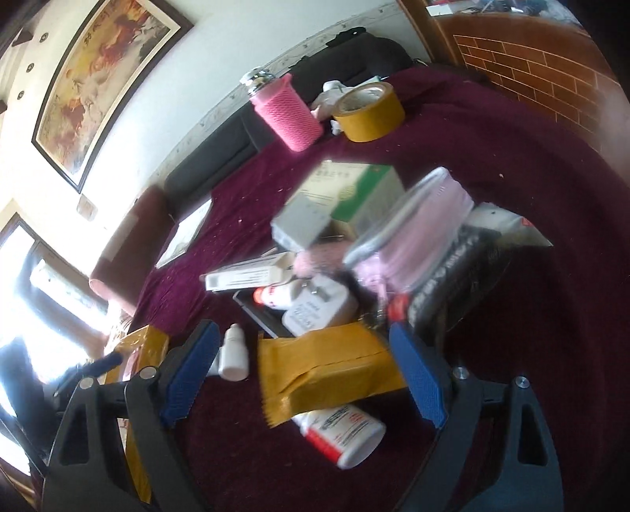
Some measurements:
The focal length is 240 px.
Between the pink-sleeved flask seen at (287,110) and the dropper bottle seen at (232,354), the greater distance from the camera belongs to the pink-sleeved flask.
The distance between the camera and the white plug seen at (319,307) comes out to 173 millimeters.
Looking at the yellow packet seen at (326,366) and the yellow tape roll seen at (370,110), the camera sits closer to the yellow packet.
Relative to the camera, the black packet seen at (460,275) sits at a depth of 104 millimeters.
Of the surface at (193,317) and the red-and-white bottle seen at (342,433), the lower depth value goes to the red-and-white bottle seen at (342,433).
